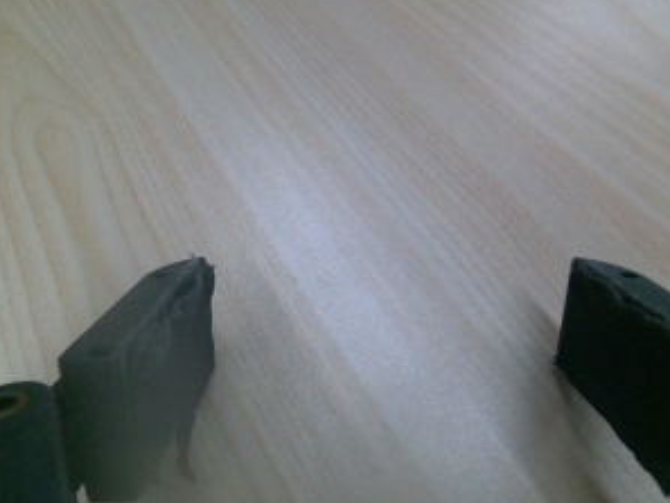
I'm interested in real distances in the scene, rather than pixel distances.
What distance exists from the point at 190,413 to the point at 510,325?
7.1 centimetres

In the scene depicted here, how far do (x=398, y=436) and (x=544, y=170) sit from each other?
8.0 cm

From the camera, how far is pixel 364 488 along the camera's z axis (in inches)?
3.63

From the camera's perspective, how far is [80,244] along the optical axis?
122 mm

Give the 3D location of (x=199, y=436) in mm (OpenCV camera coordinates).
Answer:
(-27, 37, 98)

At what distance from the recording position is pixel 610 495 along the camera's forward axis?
0.297ft

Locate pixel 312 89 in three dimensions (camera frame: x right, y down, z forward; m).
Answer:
(-0.007, -0.048, 0.147)

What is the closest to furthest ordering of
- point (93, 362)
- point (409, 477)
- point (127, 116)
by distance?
point (93, 362)
point (409, 477)
point (127, 116)

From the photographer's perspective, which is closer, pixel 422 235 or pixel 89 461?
pixel 89 461

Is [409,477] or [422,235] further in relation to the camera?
[422,235]

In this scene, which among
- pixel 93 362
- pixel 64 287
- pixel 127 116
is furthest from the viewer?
pixel 127 116

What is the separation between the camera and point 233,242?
0.121 m

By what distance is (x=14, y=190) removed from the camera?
131 mm

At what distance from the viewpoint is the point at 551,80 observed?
0.480ft

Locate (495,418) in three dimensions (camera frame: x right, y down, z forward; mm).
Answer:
(33, 34, 98)

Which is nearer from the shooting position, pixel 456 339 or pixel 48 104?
pixel 456 339

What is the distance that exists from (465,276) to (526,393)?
29mm

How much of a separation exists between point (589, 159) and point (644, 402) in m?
0.082

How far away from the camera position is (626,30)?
15.7cm

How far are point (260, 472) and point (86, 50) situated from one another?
141 mm

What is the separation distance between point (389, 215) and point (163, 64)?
0.088 m

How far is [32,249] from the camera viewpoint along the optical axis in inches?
4.78

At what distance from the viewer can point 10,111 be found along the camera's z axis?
0.145 meters
